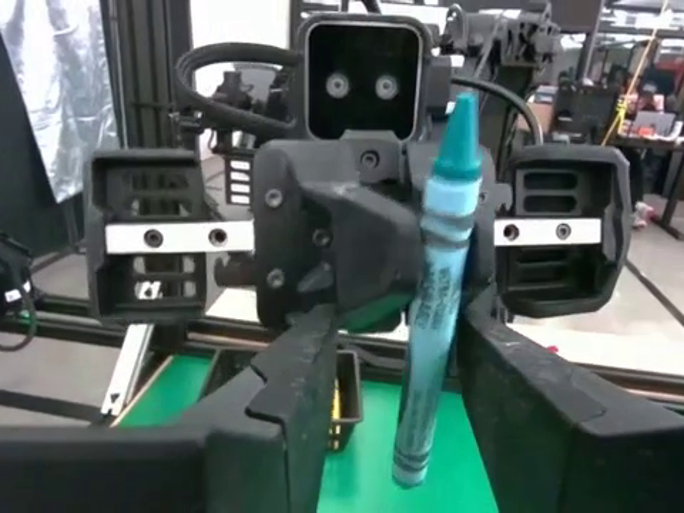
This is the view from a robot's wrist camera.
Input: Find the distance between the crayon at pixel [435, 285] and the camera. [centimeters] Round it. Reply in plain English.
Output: The crayon at pixel [435, 285] is at a depth of 9cm.
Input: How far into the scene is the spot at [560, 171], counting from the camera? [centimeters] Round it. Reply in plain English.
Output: Along the camera's viewing axis, the spot at [560, 171] is 17cm out.
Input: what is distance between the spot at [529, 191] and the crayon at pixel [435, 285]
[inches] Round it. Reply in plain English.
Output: The spot at [529, 191] and the crayon at pixel [435, 285] sit about 4in from each other.
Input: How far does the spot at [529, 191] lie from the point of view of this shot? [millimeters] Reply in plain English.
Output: Along the camera's viewing axis, the spot at [529, 191] is 172mm out.
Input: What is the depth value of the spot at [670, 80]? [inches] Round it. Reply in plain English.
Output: The depth of the spot at [670, 80] is 135in.
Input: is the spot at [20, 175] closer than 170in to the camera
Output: yes
